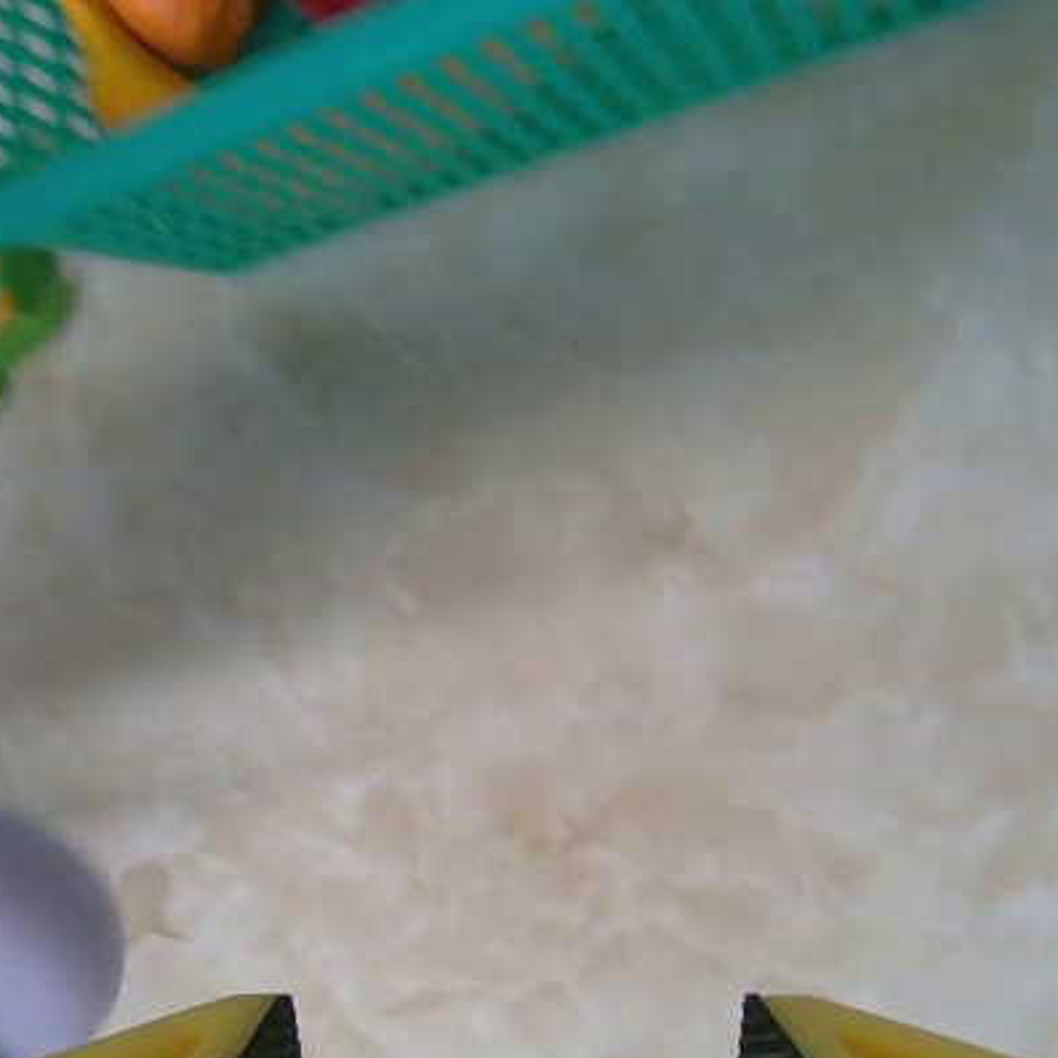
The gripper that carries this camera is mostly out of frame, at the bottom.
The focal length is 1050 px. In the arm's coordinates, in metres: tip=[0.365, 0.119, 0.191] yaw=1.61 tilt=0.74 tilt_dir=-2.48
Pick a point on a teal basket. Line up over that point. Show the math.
Teal basket: at (475, 107)
Going straight down, the gripper lands at: (872, 883)
Offset right in the picture ≈ -0.072 m
Offset up in the picture ≈ 0.186 m
Picture right, in the arm's axes = (cos(yaw), sin(yaw)) = (cos(1.61), sin(1.61)) = (-0.039, 0.999)
Picture up, in the arm's axes = (-sin(yaw), cos(yaw)) = (-0.999, -0.039)
Move = offset right * picture right + offset up * picture up = -0.072 * (-0.039, 0.999) + 0.186 * (-0.999, -0.039) = (-0.183, -0.079) m
New position = tip + move = (0.365, 0.119) + (-0.183, -0.079) = (0.182, 0.040) m
Distance to move = sqrt((-0.183)^2 + (-0.079)^2) = 0.199 m
Lined up before moving (within 0.02 m)? 0.199 >= 0.02, so no
